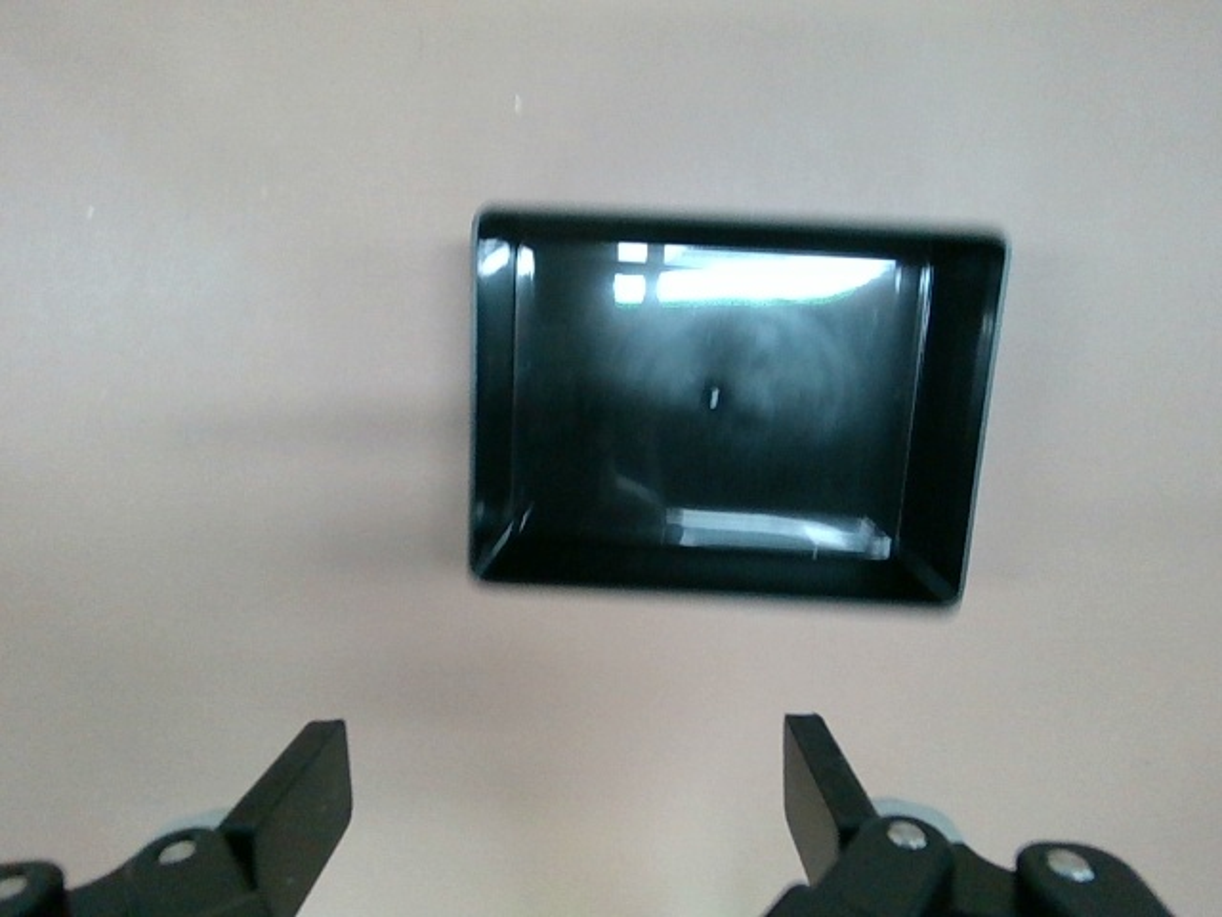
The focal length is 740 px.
Report the depth value at the black tray. Reply in plain English.
=> The camera is 55.7 centimetres from the black tray.
What's the black tray's width? Reply in plain English.
=> Somewhere near 35.5 centimetres.
